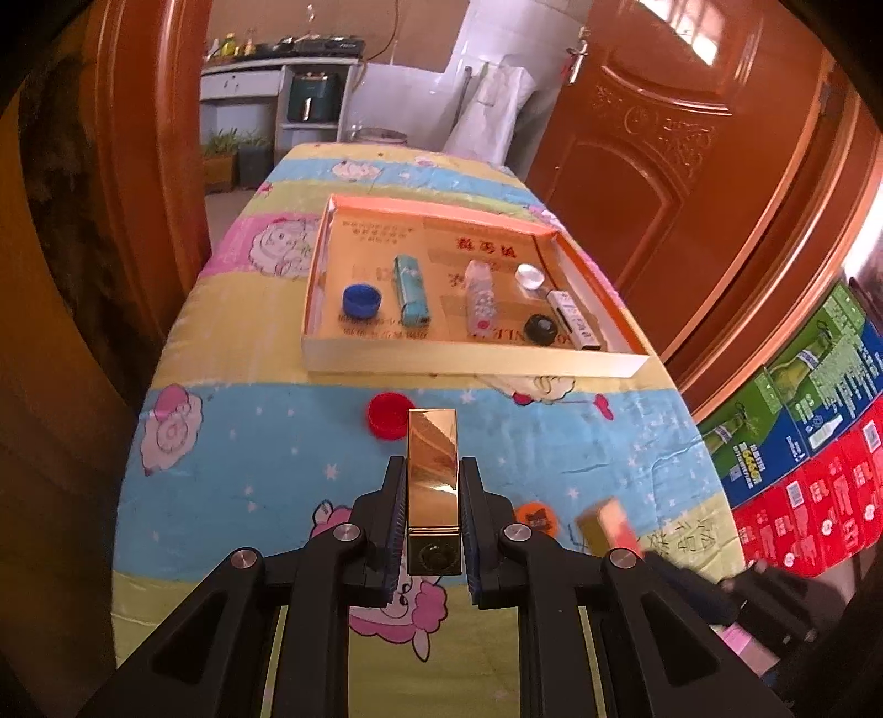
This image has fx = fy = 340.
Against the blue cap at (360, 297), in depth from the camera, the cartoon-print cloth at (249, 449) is closer.
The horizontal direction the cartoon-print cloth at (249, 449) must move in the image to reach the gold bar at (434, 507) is right.
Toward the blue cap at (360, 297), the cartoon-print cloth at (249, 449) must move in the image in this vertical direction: up.
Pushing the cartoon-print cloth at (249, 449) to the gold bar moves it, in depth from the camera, closer
